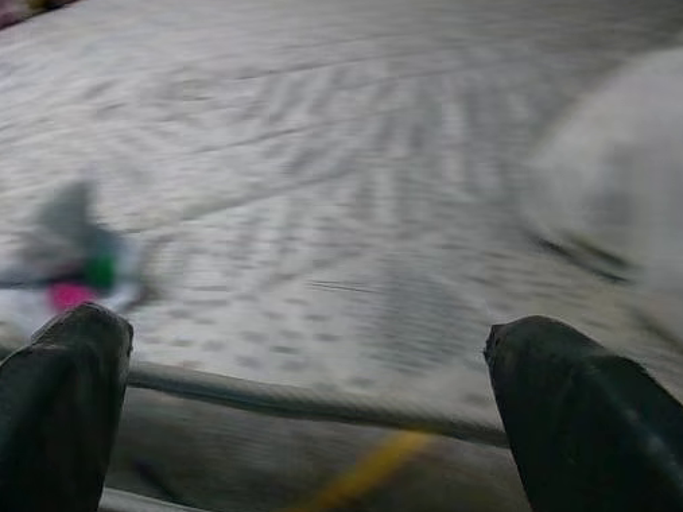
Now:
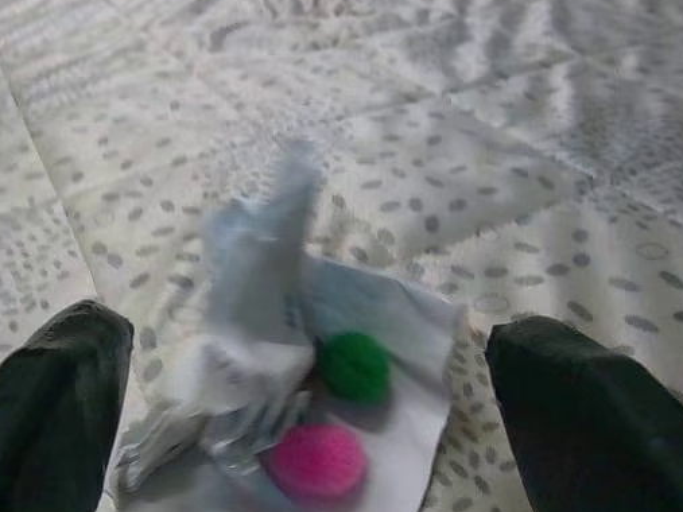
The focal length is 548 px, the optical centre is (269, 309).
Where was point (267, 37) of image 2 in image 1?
[132, 113]
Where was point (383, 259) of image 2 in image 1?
[164, 221]
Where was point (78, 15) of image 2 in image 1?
[7, 97]
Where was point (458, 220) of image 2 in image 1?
[208, 204]
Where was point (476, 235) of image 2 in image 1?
[214, 210]
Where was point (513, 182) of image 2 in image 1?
[244, 188]
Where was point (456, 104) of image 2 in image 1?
[232, 151]
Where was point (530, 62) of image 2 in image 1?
[286, 129]
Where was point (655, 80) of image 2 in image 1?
[347, 139]
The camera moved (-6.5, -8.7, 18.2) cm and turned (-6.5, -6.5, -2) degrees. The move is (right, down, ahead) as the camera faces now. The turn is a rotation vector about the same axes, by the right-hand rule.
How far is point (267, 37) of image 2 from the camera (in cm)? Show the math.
In image 1: (132, 113)
Lens distortion: small
With the camera's turn undone = (132, 113) rotated by (6.5, 6.5, 2) degrees = (200, 41)
Disparity in x = 200 - 267 = -67 px
Pixels from centre = 200 - 269 = -69 px
Depth = (focal length * move right - pixels from centre * move ahead) / disparity = (548 * (-6.5) - (-69) * 18.2) / (-67) = (-3562 - (-1255.8)) / (-67) = -2306.2 / (-67) = 34.4 cm
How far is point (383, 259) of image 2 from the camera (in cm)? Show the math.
In image 1: (164, 221)
Lens distortion: small
With the camera's turn undone = (164, 221) rotated by (6.5, 6.5, 2) degrees = (230, 155)
Disparity in x = 230 - 383 = -153 px
Pixels from centre = 230 - 269 = -39 px
Depth = (focal length * move right - pixels from centre * move ahead) / disparity = (548 * (-6.5) - (-39) * 18.2) / (-153) = (-3562 - (-709.8)) / (-153) = -2852.2 / (-153) = 18.6 cm
